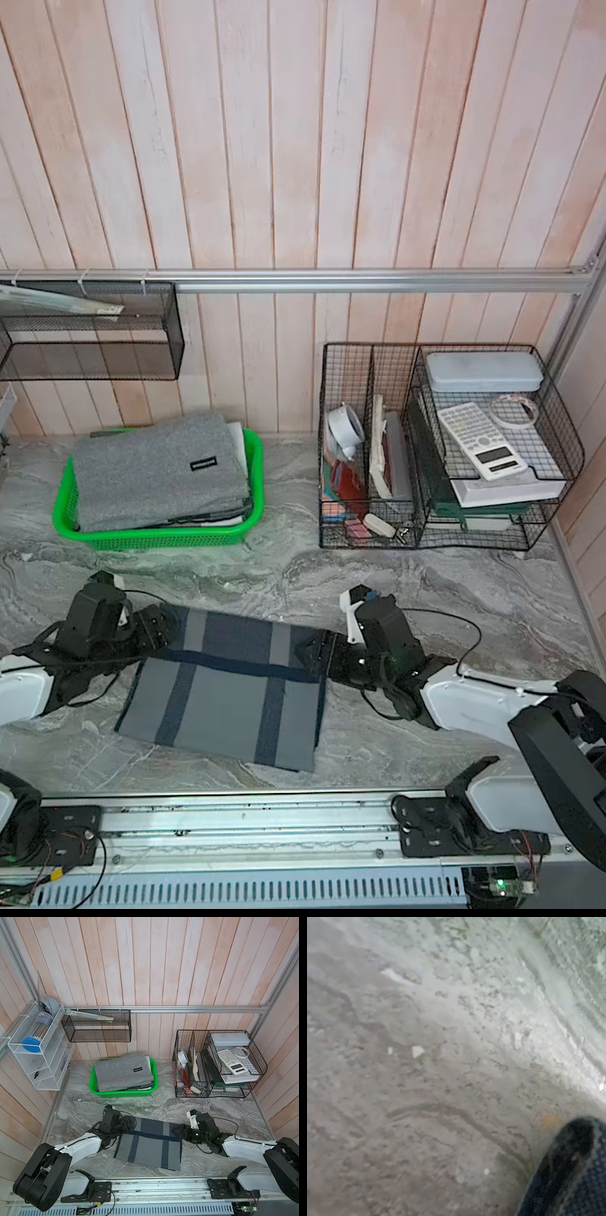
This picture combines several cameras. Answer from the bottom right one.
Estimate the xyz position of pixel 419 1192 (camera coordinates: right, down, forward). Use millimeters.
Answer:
(-10, 35, 101)

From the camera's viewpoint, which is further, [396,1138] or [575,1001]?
[575,1001]

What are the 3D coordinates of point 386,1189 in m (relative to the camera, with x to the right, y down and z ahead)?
(-0.018, 0.032, 0.099)

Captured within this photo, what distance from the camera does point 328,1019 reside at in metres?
0.102

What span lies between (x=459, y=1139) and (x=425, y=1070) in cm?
2.3

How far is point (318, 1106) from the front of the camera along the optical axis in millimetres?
98

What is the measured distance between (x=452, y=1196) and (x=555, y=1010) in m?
0.070

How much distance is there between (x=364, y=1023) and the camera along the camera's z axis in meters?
0.104

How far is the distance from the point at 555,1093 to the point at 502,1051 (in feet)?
0.081

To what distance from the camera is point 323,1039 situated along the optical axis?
3.96 inches

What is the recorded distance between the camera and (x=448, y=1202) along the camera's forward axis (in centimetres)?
10.3

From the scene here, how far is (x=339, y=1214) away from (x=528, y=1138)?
0.189ft

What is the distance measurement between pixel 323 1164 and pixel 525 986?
8.0 centimetres

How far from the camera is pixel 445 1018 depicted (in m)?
0.109

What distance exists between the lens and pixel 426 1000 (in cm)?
10.9

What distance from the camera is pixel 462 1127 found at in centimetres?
10.6

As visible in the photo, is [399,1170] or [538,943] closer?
[399,1170]

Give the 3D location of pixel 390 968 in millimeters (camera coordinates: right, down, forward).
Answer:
(-17, -26, 107)

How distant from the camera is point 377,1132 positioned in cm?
10.1

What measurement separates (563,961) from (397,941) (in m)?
0.058
